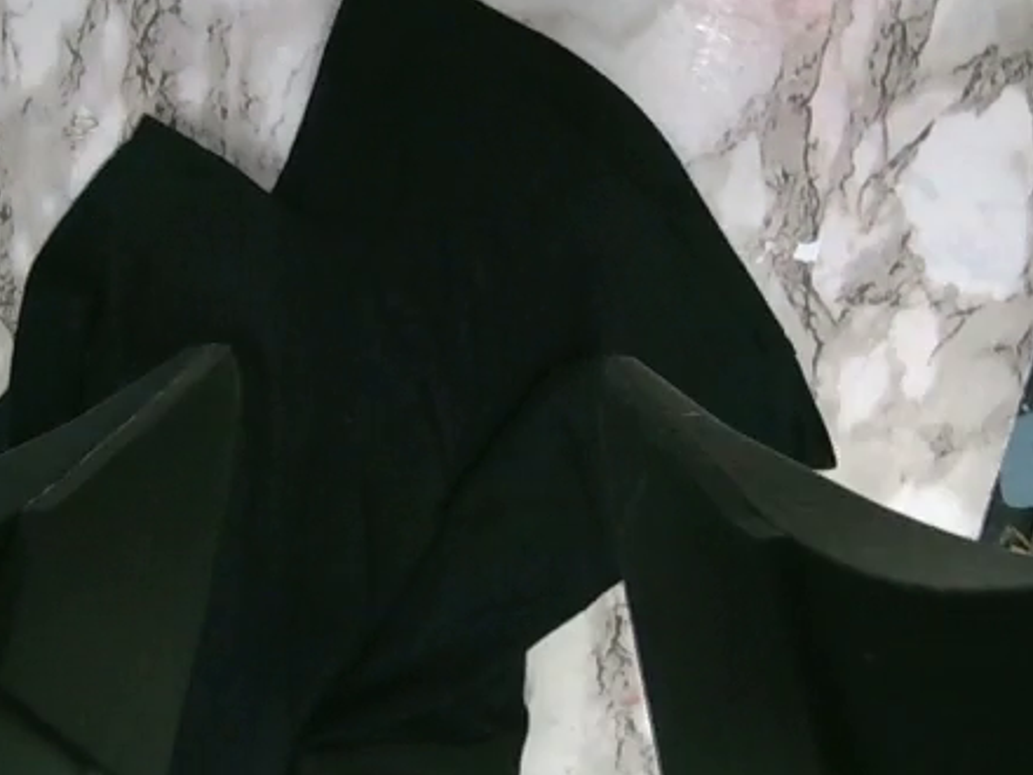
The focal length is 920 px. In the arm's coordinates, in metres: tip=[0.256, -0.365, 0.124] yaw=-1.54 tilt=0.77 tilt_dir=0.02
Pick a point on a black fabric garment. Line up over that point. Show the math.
Black fabric garment: at (480, 219)
Spot straight below the gripper: (417, 294)
Gap right in the image ≈ 0.017 m
Gap up in the image ≈ 0.020 m
Image right, in the arm's axes = (cos(yaw), sin(yaw)) = (cos(-1.54), sin(-1.54)) = (0.031, -1.000)
Image up, in the arm's axes = (-sin(yaw), cos(yaw)) = (1.000, 0.031)
Move = gap right * image right + gap up * image up = 0.017 * (0.031, -1.000) + 0.020 * (1.000, 0.031) = (0.021, -0.016) m
Target = tip + move = (0.256, -0.365) + (0.021, -0.016) = (0.277, -0.381) m
Distance to move = sqrt(0.021^2 + (-0.016)^2) = 0.026 m
Lined up before moving (within 0.02 m)? 0.026 >= 0.02, so no
